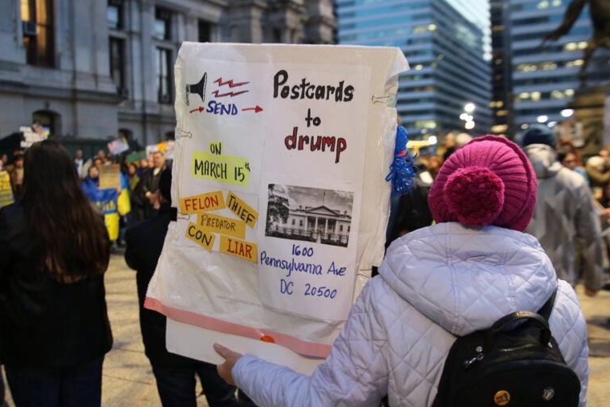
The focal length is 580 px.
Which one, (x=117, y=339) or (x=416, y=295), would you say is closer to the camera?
(x=416, y=295)

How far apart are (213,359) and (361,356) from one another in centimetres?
100

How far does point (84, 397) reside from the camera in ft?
9.60

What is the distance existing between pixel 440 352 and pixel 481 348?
0.11 metres

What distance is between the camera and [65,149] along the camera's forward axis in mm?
2864

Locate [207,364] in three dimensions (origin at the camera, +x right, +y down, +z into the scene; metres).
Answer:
(-0.53, 0.87, 3.13)

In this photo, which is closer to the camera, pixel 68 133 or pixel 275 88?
pixel 275 88

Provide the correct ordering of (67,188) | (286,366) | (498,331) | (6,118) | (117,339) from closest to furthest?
(498,331)
(286,366)
(67,188)
(117,339)
(6,118)

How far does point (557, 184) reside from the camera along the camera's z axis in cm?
480

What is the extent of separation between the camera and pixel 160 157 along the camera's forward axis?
10.9 meters

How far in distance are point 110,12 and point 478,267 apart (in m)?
34.3

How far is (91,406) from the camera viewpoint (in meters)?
2.96

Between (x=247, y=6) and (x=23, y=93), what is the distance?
20146mm

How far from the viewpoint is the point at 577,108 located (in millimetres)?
14863

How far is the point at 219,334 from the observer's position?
2.29 m

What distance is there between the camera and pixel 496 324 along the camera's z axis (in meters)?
1.32

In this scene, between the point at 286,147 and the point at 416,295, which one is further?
the point at 286,147

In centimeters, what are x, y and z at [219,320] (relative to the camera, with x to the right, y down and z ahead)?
(-34, 46, 228)

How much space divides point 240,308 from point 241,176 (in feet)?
1.70

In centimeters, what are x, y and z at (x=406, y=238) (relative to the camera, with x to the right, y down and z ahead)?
(27, 9, 152)

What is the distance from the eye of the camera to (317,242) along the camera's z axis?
2096mm

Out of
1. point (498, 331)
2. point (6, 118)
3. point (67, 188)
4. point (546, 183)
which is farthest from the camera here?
point (6, 118)

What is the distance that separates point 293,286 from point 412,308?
77 cm
